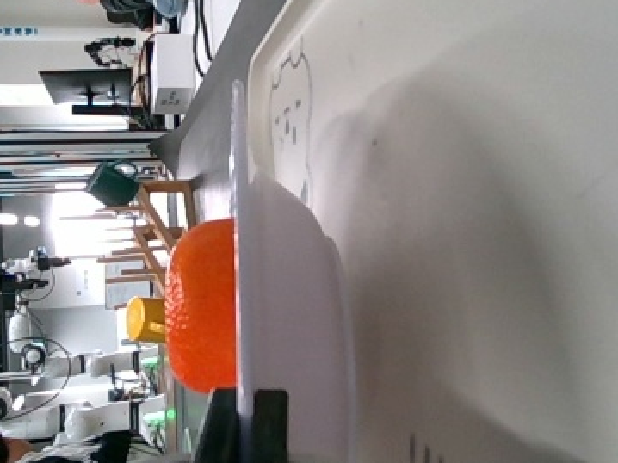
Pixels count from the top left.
Euclidean distance the orange at (203, 303) to the surface at (443, 425) (centimetres):
8.2
the surface at (574, 114) or the orange at (203, 303) farther away:
orange at (203, 303)
nearest to cam (the surface at (142, 188)|the surface at (352, 393)):
surface at (352, 393)
